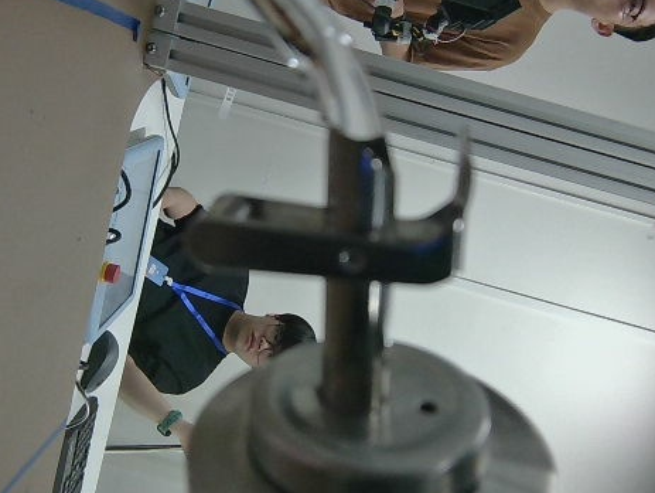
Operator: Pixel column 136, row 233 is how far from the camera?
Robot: Approximately 1.040 meters.
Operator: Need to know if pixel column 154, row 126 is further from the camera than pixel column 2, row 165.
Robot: yes
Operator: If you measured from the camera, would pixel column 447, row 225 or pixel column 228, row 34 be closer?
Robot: Pixel column 447, row 225 is closest.
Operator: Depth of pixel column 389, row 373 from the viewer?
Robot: Close to 0.170 meters.
